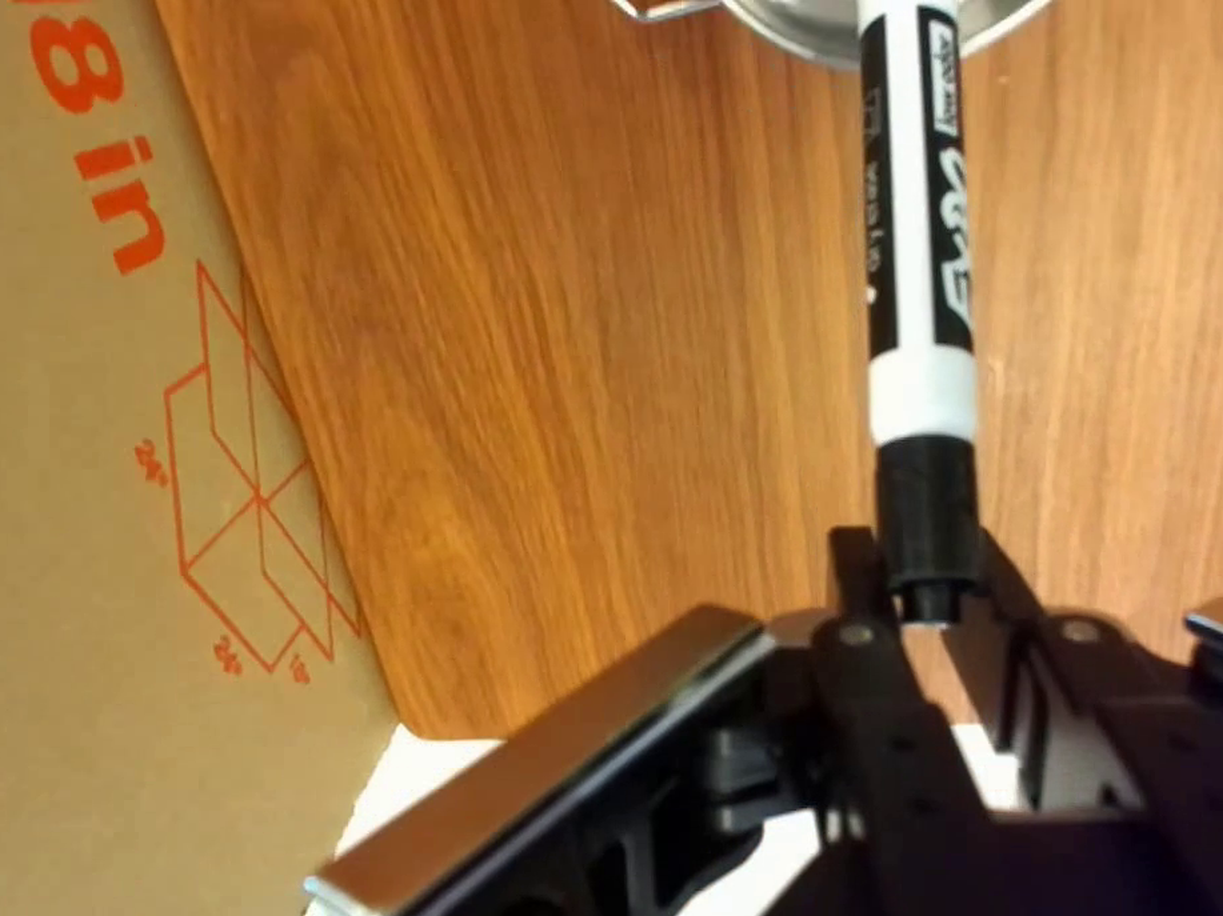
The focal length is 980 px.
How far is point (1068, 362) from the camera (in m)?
0.31
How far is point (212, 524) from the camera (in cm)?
30.4
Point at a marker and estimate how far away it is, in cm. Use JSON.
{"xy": [922, 378], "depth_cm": 15.6}
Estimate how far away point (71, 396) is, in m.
0.25
